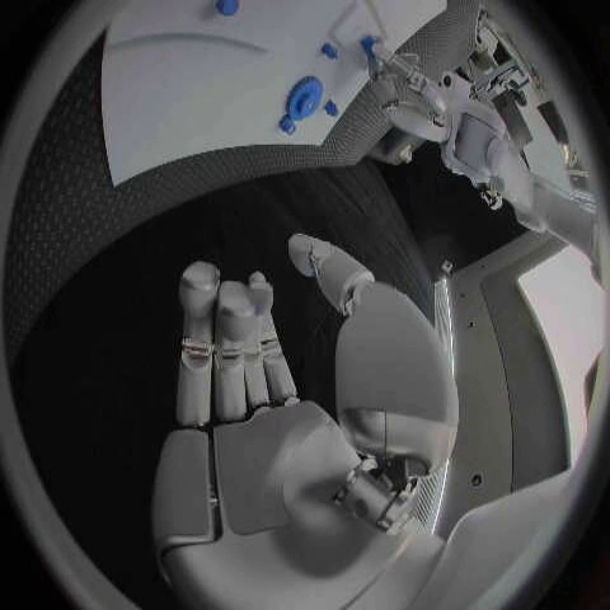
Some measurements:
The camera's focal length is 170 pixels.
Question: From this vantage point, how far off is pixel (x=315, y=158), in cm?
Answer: 39.7 centimeters.

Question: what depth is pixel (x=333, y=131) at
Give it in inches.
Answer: 12.9 inches.

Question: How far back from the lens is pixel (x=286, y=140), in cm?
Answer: 25.4 centimeters.

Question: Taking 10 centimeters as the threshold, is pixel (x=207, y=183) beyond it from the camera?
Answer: Yes.

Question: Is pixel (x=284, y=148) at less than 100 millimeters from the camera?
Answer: No.

